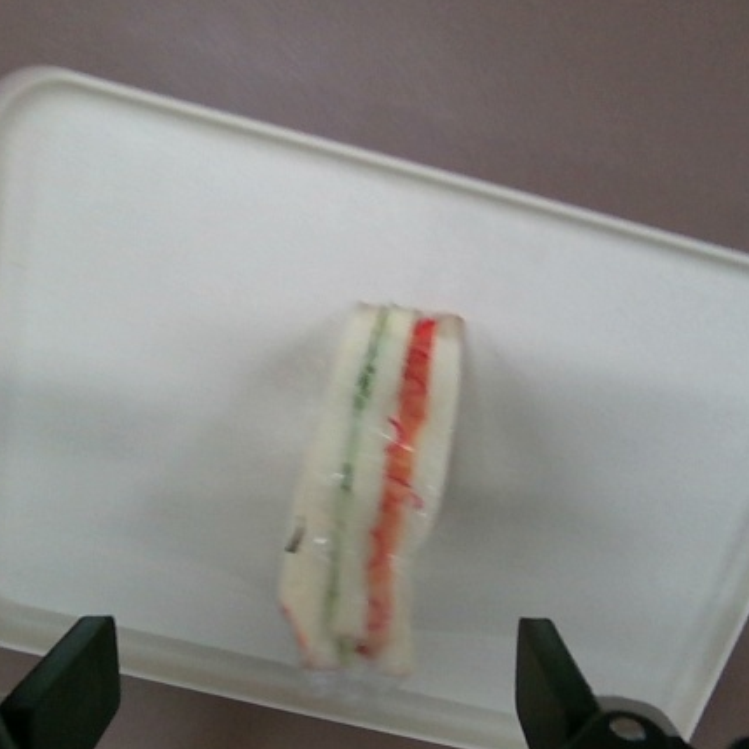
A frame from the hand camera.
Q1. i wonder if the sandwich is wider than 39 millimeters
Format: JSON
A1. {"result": true}

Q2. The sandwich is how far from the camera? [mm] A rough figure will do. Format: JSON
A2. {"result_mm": 258}

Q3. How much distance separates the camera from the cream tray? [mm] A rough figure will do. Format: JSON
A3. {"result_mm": 296}

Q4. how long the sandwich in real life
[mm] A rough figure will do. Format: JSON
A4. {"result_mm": 152}

